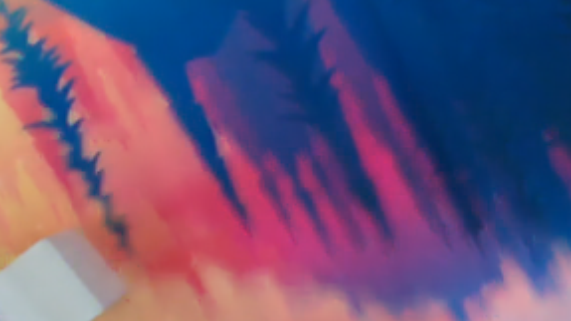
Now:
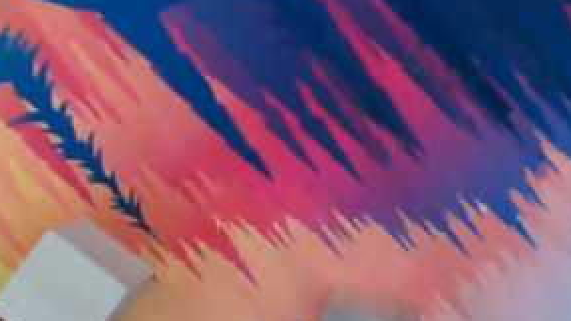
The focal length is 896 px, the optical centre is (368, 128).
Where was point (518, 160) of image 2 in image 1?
[477, 271]
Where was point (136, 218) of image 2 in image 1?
[121, 239]
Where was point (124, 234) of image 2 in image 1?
[108, 251]
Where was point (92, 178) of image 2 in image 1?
[89, 193]
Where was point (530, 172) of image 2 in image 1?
[485, 284]
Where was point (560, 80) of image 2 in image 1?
[530, 210]
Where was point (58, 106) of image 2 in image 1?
[73, 122]
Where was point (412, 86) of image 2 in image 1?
[399, 183]
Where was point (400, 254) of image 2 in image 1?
out of view
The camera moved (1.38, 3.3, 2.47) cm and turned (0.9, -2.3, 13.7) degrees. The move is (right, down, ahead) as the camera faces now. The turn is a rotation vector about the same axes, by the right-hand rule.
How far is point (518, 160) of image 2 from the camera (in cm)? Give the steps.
Same point in image 1: (477, 271)
Lens distortion: small
Without the rotation = (477, 271) rotated by (-0.9, 2.3, -13.7) degrees = (546, 252)
Shift in y = 252 - 160 = 92 px
Pixels from centre = 252 - 128 = 124 px
Depth = (focal length · move down - pixels from centre · move ahead) / shift = (896 · 3.3 - 124 · 2.47) / 92 = (2956.8 - 306.28) / 92 = 2650.52 / 92 = 28.8 cm
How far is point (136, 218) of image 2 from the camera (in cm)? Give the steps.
Same point in image 1: (121, 239)
Lens distortion: small
Without the rotation = (121, 239) rotated by (-0.9, 2.3, -13.7) degrees = (193, 303)
Shift in y = 303 - 218 = 85 px
Pixels from centre = 303 - 128 = 175 px
Depth = (focal length · move down - pixels from centre · move ahead) / shift = (896 · 3.3 - 175 · 2.47) / 85 = (2956.8 - 432.25) / 85 = 2524.55 / 85 = 29.7 cm
